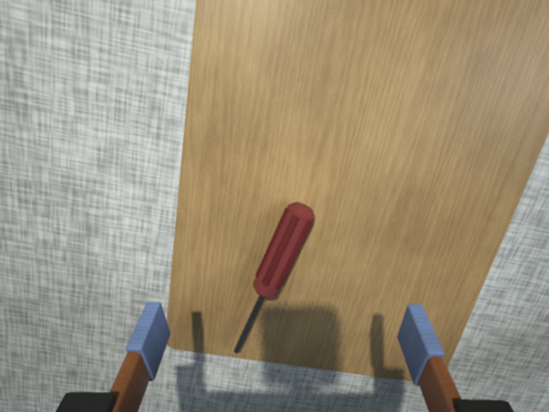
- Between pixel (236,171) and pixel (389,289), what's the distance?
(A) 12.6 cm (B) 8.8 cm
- A
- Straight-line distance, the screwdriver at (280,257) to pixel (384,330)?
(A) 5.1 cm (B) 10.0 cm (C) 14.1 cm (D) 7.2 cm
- B
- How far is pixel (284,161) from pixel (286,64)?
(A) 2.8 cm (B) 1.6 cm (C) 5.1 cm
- C
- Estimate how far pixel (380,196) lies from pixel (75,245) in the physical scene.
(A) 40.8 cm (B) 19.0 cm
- B
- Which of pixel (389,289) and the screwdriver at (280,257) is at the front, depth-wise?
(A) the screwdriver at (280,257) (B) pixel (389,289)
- A
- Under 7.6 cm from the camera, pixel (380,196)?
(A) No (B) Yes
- A
